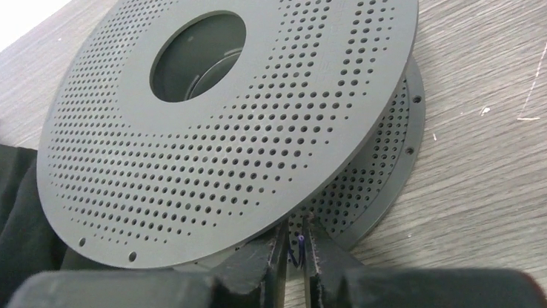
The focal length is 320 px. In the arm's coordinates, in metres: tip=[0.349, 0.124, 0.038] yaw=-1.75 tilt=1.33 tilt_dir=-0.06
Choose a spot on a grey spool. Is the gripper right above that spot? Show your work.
Grey spool: at (181, 159)
Where the gripper would land: (294, 220)
Offset right in the picture ≈ -0.028 m
Offset up in the picture ≈ 0.015 m
Picture right, in the arm's axes = (cos(yaw), sin(yaw)) = (cos(-1.75), sin(-1.75)) = (-0.178, -0.984)
Picture up, in the arm's axes = (-sin(yaw), cos(yaw)) = (0.984, -0.178)
Move = offset right × picture right + offset up × picture up = -0.028 × (-0.178, -0.984) + 0.015 × (0.984, -0.178) = (0.020, 0.025) m
Target = tip + move = (0.349, 0.124) + (0.020, 0.025) = (0.369, 0.149) m
Distance to move = √(0.020² + 0.025²) = 0.032 m
Lined up (within 0.02 m)? 0.032 ≥ 0.02, so no
